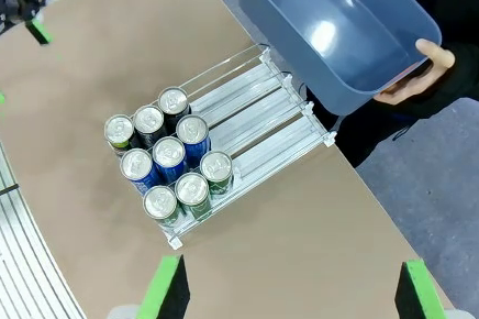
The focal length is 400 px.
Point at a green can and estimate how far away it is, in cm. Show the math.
Location: (191, 186)
Opposite edges: (178, 198), (209, 194)
Span in the image = sqrt((209 - 178)^2 + (198 - 194)^2) = 31 px
True span: about 4.8 cm
Distance = focal length * true span / span in the image = 400 * 4.8 / 31 = 61.9 cm
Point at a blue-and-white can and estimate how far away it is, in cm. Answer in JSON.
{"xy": [137, 168], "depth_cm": 59.0}
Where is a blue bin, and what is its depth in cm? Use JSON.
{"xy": [345, 25], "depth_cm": 61.2}
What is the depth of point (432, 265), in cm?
171.0
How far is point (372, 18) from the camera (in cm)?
61.2
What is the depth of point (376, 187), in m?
1.780
